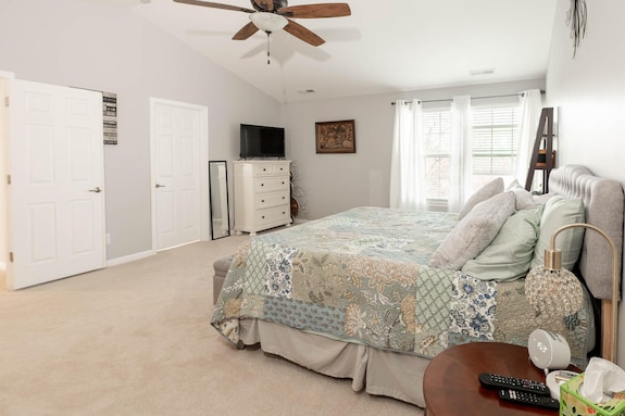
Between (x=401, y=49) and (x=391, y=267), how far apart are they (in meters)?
3.83

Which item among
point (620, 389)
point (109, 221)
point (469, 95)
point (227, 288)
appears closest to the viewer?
point (620, 389)

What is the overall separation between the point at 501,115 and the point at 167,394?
5.52 metres

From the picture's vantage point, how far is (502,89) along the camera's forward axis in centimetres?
561

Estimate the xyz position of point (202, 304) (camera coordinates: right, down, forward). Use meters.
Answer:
(-0.93, 0.81, 3.27)

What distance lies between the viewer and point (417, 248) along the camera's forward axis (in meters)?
2.42

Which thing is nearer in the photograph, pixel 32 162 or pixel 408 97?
pixel 32 162

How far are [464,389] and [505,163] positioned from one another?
525 centimetres

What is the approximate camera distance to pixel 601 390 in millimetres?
910

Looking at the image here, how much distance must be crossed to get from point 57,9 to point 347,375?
171 inches

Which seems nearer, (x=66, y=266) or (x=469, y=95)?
(x=66, y=266)

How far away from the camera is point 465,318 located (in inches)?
70.5

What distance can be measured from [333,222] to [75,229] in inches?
111

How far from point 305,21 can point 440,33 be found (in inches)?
61.6

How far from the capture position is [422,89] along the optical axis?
20.2 ft

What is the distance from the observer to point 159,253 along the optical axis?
5.05 m

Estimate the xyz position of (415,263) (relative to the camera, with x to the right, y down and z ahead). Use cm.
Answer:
(53, 28, 203)

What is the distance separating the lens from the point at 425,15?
13.8 feet

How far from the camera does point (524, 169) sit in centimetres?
536

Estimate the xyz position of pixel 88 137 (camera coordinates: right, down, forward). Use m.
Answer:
(-2.44, -0.77, 4.14)

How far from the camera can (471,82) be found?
5.74 meters

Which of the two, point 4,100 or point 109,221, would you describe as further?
point 109,221

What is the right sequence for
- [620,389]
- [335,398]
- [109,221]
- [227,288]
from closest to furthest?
[620,389] < [335,398] < [227,288] < [109,221]
